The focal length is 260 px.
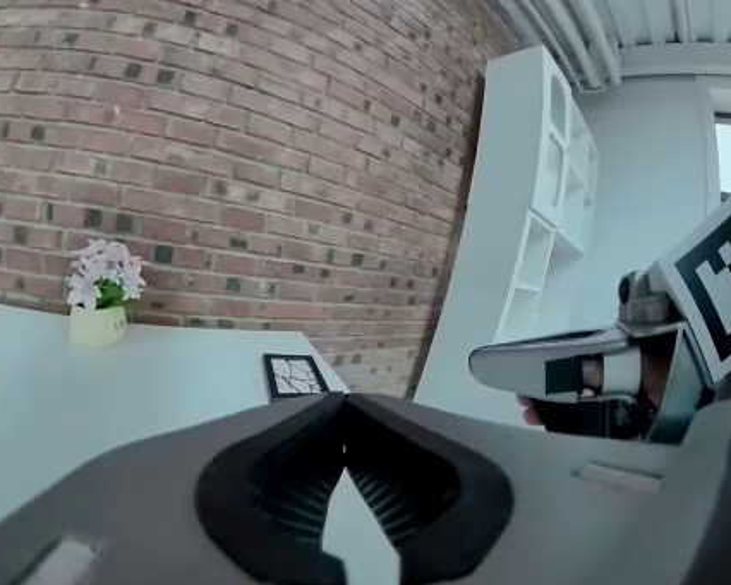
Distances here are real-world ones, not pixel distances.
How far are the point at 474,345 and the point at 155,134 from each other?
1.09 m

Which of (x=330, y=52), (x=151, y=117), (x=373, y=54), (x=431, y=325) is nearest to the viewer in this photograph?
(x=151, y=117)

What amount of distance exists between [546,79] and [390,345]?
1.14 metres

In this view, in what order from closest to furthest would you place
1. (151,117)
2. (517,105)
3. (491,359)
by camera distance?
(491,359), (151,117), (517,105)

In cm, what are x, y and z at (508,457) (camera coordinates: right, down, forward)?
(3.5, 4.0, 5.5)

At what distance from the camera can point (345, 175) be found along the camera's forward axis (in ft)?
2.24

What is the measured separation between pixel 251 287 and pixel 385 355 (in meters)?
0.58

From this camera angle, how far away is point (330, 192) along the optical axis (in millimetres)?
673

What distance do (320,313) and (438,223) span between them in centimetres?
55.1

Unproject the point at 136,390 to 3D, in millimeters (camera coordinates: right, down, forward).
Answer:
(-347, 160, 302)

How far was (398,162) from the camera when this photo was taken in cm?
76.8

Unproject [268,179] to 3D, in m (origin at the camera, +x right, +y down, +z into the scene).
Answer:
(-0.236, -0.278, 0.570)

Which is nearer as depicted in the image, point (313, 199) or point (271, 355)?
point (271, 355)

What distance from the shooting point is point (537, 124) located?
2.241 feet

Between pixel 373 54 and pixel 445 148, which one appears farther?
pixel 445 148

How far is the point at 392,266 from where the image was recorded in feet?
2.87

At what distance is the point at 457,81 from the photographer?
0.81 metres

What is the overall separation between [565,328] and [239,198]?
70.98 inches

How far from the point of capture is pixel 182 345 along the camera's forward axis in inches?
18.17

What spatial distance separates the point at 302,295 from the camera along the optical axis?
719mm

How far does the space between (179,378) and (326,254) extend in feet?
1.59

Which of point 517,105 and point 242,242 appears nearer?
point 242,242

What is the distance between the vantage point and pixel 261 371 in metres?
0.47
